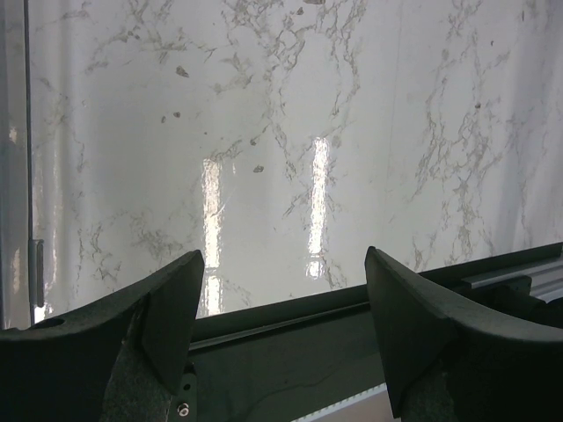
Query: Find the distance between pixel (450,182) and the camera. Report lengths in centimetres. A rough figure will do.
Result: Looks like 47 centimetres.
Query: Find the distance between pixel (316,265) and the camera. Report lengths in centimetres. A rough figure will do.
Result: Looks like 38 centimetres.
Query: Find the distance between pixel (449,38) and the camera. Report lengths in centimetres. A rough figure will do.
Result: Looks like 42 centimetres.
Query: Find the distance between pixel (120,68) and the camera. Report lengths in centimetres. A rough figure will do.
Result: Looks like 25 centimetres.
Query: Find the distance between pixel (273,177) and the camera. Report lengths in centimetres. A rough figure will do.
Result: Looks like 33 centimetres.
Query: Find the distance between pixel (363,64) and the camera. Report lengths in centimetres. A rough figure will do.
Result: Looks like 36 centimetres.
